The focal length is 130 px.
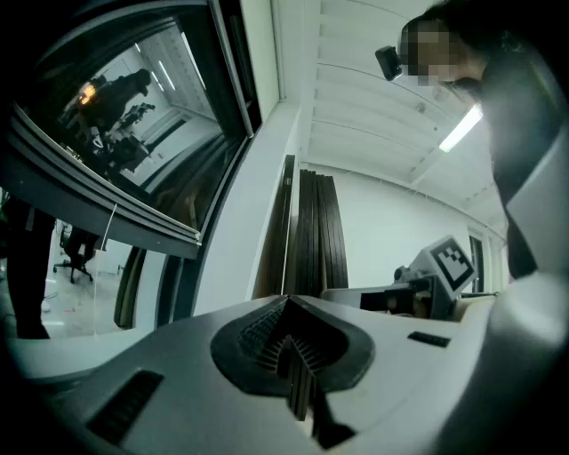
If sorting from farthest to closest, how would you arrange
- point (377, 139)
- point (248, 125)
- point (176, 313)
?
point (377, 139)
point (248, 125)
point (176, 313)

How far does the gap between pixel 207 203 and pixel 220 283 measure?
1.317 feet

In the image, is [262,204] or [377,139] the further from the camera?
[377,139]

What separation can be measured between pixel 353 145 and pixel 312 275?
79.27 inches

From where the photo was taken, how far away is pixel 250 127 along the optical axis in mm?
757

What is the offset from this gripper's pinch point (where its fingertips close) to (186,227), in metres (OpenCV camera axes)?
(-0.437, -0.056, 0.390)

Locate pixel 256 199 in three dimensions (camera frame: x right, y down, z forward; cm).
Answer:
(-16.0, -15.7, 70.5)

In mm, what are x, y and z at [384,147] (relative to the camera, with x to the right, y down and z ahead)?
(1480, -1217, 1571)

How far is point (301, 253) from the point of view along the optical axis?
76.3 centimetres

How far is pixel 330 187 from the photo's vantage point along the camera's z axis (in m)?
0.924

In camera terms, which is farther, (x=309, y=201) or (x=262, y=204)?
(x=309, y=201)

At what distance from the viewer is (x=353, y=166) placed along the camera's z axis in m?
2.008

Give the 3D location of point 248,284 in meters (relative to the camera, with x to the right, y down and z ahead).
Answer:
(-0.171, 0.257, 0.574)

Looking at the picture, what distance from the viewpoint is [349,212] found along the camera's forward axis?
1872mm

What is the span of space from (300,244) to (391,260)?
69.02 inches

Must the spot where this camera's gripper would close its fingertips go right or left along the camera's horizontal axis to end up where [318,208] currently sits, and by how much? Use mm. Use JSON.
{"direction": "right", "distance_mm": 208}

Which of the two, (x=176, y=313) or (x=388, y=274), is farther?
(x=388, y=274)

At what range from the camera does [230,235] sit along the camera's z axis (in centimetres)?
64.5

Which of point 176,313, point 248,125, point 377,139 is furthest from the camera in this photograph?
point 377,139

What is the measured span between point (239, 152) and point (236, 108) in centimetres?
27.7

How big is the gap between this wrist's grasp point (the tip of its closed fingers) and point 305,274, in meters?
0.656

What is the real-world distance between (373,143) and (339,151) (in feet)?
1.790

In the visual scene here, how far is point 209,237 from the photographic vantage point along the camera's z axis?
2.041 feet

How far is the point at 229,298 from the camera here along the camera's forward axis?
0.550 m

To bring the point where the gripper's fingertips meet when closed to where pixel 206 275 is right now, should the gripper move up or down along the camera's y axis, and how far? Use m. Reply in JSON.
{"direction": "down", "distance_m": 0.173}

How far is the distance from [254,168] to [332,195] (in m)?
0.550

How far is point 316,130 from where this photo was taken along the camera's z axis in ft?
5.360
